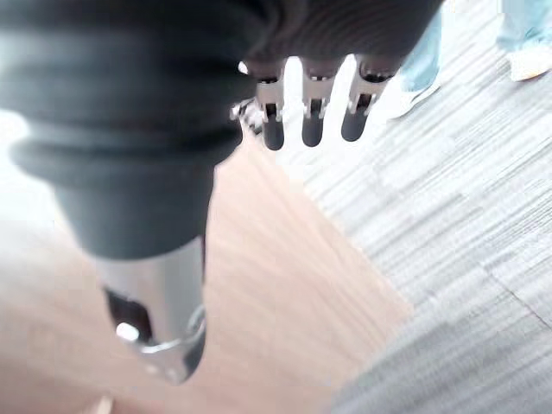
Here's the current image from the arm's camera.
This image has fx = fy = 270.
Question: Quick one: depth of the spot at pixel (x=328, y=245) in inches?
Answer: 25.7 inches

Question: Am I right that the spot at pixel (x=319, y=54) is closer to the camera than the spot at pixel (x=101, y=142), or not?
Answer: no

Question: the camera and the spot at pixel (x=292, y=26) more than 1 inch apart?
Answer: yes

Question: What's the straight distance from the spot at pixel (x=378, y=24) over to the spot at pixel (x=117, y=194) in inches?
Answer: 3.3 inches

Question: Next: the spot at pixel (x=378, y=24) or the spot at pixel (x=117, y=194), which is closer to the camera?
Answer: the spot at pixel (x=117, y=194)

Question: Depth to the spot at pixel (x=97, y=230), please. I need it in inches.
Answer: 2.5 inches

Question: Checking: how far is the spot at pixel (x=97, y=230) from the spot at pixel (x=101, y=142) in inches?
Answer: 0.9 inches

